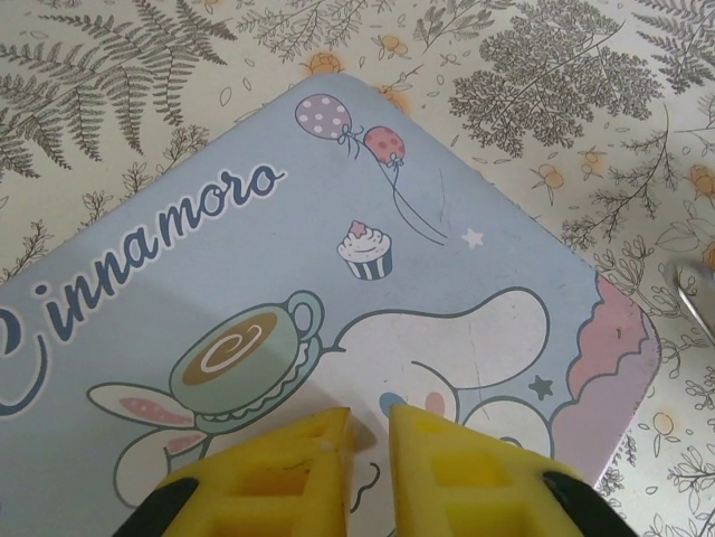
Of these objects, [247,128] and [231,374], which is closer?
[231,374]

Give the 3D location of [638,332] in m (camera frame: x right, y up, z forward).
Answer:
(0.073, -0.017, 0.113)

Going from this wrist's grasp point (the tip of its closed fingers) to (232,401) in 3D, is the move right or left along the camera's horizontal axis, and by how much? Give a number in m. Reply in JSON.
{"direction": "left", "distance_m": 0.029}

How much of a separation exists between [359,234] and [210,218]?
3.7cm

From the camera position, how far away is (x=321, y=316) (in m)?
0.102

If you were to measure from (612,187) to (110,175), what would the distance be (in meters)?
0.249

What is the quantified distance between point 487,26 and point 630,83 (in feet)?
0.311

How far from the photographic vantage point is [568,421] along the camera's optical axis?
0.102m

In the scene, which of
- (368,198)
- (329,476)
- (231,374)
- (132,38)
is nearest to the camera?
(329,476)

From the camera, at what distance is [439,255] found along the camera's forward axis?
113 millimetres

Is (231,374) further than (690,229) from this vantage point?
No

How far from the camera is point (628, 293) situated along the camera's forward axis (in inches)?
8.11

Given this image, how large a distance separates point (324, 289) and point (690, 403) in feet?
0.600

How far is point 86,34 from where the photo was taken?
222mm

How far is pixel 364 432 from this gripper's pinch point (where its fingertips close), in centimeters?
0.2

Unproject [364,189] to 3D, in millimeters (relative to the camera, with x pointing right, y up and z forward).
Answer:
(1, 21, 116)

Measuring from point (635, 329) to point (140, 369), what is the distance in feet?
0.398

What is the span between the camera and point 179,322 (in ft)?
0.316

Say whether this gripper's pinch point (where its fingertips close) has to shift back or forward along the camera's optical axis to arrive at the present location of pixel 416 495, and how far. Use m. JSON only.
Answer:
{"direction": "back", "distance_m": 0.035}

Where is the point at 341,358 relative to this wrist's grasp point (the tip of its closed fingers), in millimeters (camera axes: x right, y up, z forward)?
(-6, 14, 6)

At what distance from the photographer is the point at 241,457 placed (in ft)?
0.231

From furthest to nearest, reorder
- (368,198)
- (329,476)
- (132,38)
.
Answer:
(132,38) > (368,198) > (329,476)

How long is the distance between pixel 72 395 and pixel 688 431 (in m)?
0.225

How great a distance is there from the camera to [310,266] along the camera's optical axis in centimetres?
10.5

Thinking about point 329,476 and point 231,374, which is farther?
point 231,374

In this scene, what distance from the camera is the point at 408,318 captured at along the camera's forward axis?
0.105 meters

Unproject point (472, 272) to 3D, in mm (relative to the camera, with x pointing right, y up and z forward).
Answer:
(29, -1, 112)
